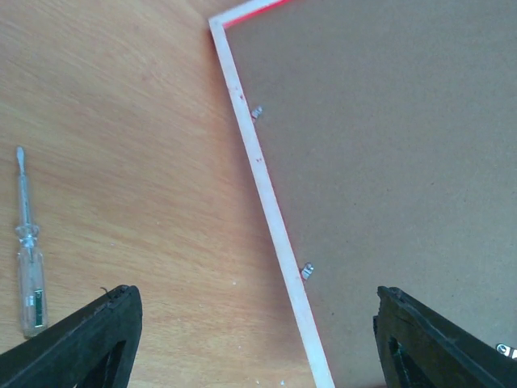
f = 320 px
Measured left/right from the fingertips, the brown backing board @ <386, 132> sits 12.0 cm right.
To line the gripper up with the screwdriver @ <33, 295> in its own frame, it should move 15.2 cm left and 8.4 cm down.
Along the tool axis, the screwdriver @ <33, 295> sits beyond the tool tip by 8.6 cm.
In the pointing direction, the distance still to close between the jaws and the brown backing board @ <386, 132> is 22.4 cm.
